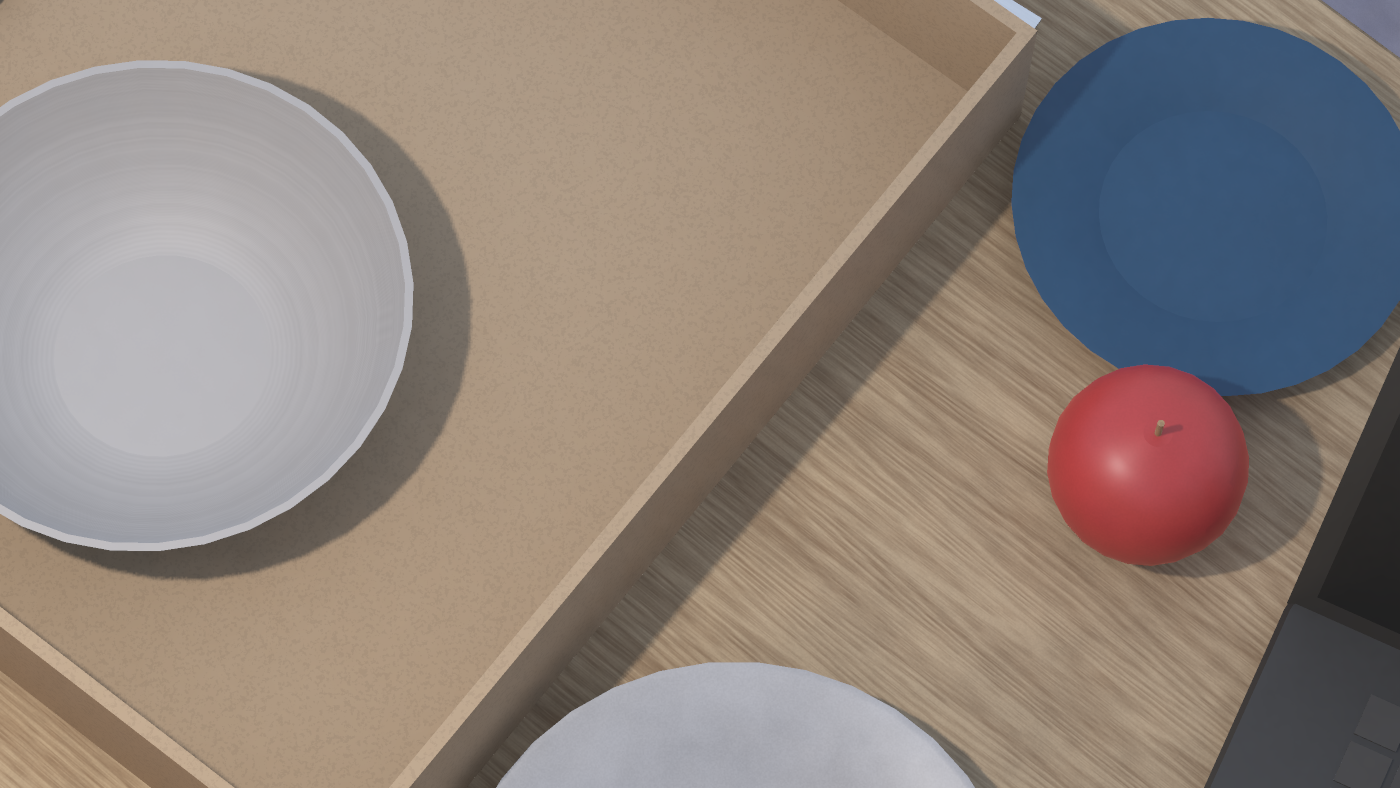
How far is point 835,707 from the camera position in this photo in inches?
64.29

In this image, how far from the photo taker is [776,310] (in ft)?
5.594

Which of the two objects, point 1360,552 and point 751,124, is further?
point 751,124

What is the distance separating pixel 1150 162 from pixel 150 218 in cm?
37.1

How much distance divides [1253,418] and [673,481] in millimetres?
227

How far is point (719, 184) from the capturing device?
1.723 m

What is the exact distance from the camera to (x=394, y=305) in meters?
1.653

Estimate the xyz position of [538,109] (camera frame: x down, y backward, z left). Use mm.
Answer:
(-106, -1732, 60)

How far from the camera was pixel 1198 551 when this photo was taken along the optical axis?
164.7 cm

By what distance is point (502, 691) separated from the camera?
5.231 feet

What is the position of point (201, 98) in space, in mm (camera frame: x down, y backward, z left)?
(-107, -1683, 181)

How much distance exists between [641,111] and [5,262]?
242 millimetres

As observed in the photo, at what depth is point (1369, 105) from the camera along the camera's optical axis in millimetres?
1726

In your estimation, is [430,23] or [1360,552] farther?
[430,23]

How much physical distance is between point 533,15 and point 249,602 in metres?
0.253

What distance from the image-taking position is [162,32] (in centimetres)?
174.1
